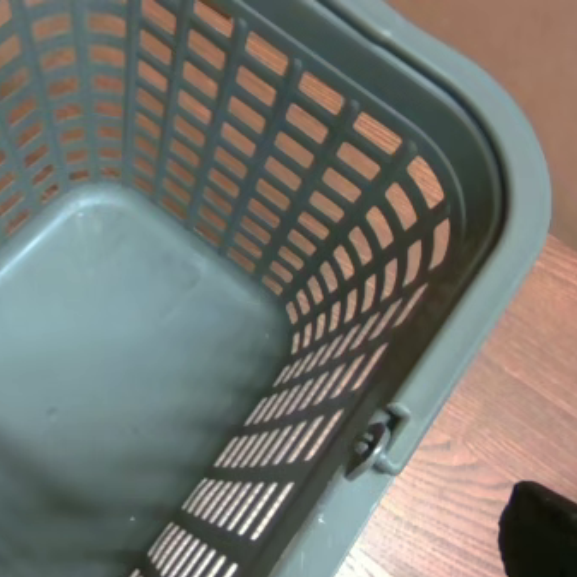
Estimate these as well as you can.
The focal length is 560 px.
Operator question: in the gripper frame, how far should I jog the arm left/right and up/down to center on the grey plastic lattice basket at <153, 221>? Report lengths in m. Left by 0.069 meters / down by 0.071 meters
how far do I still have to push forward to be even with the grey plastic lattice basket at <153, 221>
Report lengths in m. 0.393 meters
